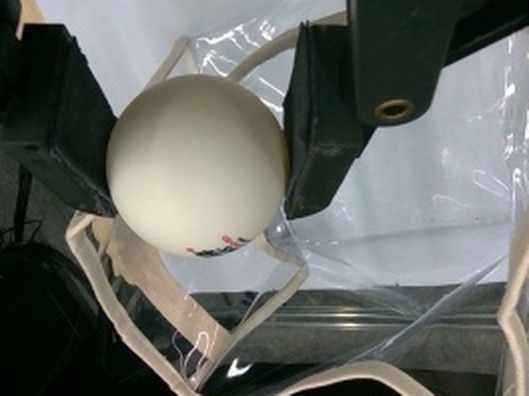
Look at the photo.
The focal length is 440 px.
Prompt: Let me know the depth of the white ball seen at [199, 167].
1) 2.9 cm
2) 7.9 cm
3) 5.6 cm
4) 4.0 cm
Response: 2)

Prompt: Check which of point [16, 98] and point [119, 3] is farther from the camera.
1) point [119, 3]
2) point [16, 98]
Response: 1)

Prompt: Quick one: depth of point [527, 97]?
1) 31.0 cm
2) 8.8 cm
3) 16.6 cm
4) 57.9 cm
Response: 1)

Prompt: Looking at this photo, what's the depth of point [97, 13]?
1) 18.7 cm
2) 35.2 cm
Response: 2)

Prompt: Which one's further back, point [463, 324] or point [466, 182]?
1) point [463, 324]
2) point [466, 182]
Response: 2)

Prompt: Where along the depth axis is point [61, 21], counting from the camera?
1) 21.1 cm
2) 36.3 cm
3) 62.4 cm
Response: 2)

